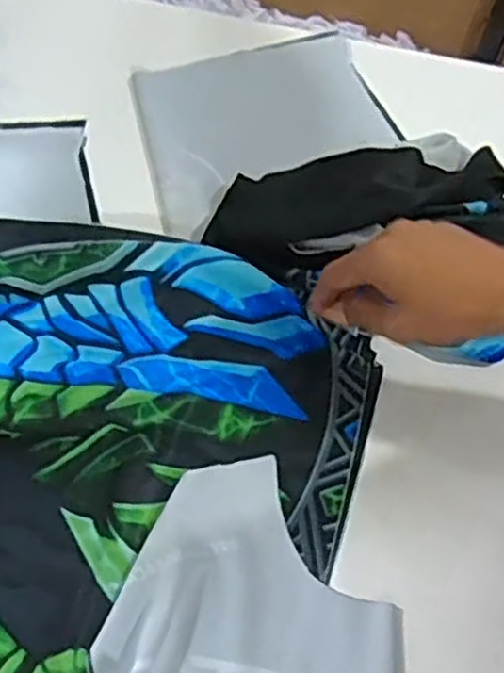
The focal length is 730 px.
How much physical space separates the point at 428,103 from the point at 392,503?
1.184ft

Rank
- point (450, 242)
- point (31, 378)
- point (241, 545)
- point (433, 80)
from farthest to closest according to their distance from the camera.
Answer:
1. point (433, 80)
2. point (31, 378)
3. point (241, 545)
4. point (450, 242)

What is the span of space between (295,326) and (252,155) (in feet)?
0.55

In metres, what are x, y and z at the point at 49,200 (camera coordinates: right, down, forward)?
(-0.171, -0.111, 0.631)

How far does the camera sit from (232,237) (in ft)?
1.95

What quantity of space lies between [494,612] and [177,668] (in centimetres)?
22.0

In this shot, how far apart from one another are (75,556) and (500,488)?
312mm

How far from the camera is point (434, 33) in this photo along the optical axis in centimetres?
179.4

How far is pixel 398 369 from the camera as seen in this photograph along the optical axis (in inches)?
21.97

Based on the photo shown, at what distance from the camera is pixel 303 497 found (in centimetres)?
52.0

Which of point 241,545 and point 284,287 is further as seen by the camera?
point 284,287

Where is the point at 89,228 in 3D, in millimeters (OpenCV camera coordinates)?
(-133, -84, 605)

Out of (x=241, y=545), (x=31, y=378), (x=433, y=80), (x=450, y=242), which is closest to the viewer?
(x=450, y=242)

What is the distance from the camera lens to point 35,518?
0.51m

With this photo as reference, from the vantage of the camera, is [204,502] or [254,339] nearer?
[204,502]

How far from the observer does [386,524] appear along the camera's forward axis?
51.3 centimetres

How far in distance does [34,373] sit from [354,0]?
1525 mm

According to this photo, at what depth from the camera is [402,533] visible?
511mm

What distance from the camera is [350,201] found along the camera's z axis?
53.7cm

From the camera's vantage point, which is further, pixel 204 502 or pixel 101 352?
pixel 101 352

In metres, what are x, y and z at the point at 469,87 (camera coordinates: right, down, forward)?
(0.192, -0.215, 0.681)

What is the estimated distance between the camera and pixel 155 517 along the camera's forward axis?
1.681 feet

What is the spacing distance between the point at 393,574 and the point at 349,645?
5.8 cm
